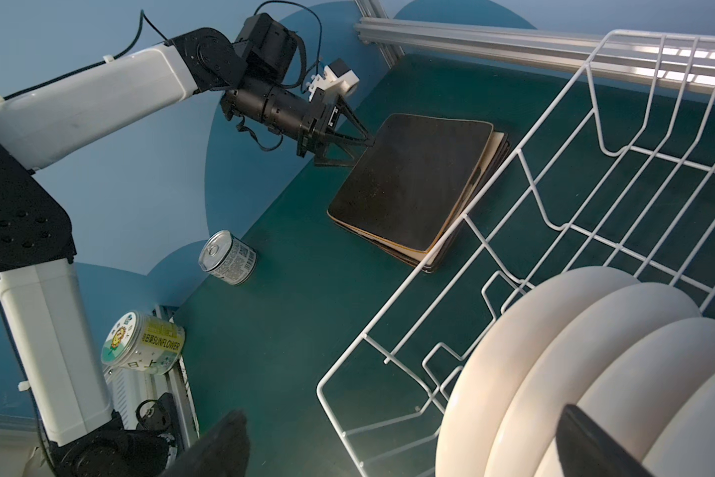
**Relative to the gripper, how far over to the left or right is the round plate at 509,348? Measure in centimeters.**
6.3 centimeters right or so.

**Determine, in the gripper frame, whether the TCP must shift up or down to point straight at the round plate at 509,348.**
Shift down.

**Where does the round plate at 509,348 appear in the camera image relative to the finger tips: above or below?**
In the camera image, the round plate at 509,348 is above the finger tips.

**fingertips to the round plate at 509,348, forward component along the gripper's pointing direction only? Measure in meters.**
The round plate at 509,348 is 0.070 meters ahead.

